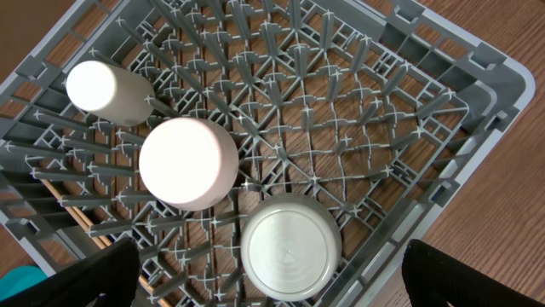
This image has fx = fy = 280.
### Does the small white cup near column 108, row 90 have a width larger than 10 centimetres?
no

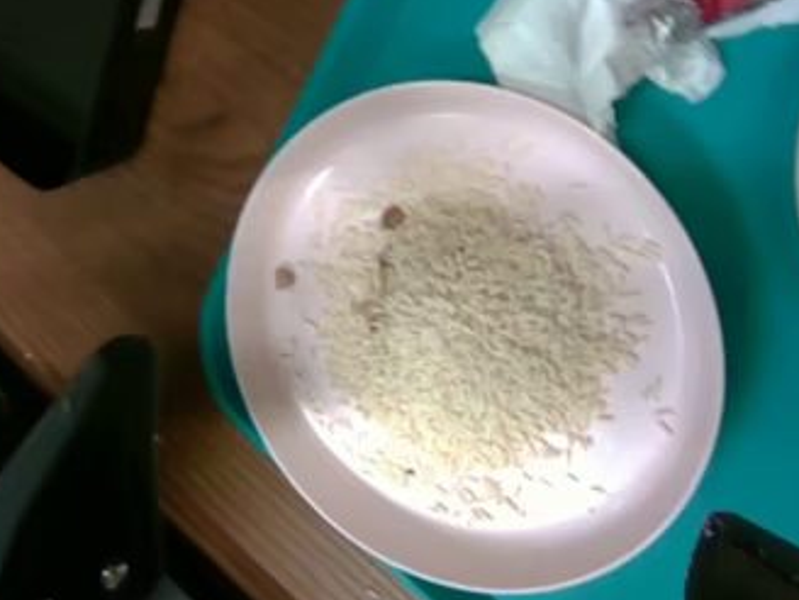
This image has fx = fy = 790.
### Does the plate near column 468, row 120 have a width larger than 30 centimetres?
no

